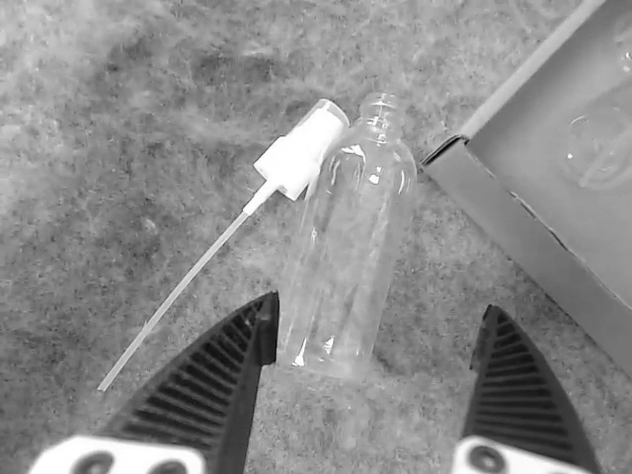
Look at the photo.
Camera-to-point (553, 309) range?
Approx. 20.1 cm

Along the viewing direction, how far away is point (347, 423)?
Approx. 19.6 cm

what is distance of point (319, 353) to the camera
Approx. 19.7 cm

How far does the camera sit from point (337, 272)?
Approx. 20.0 cm

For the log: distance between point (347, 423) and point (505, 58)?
Approx. 18.0 cm

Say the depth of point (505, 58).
Approx. 20.6 cm

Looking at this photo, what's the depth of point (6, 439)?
Approx. 19.4 cm

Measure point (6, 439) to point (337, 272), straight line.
Approx. 16.3 cm

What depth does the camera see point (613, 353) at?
Approx. 19.1 cm

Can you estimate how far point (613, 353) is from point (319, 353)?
Approx. 12.6 cm

